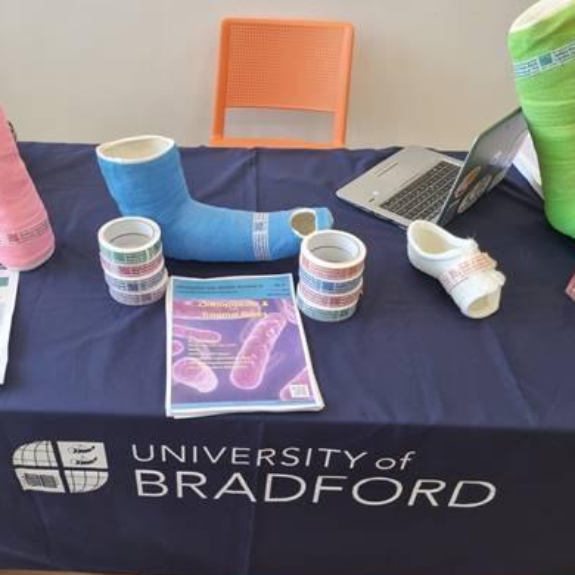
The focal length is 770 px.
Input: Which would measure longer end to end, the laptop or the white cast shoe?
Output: the laptop
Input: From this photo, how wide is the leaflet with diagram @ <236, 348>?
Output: 24.0 cm
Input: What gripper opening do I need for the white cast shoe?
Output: 8.4 cm
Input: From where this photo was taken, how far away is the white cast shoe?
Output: 118.3 cm
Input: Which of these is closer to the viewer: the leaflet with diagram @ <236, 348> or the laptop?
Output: the leaflet with diagram
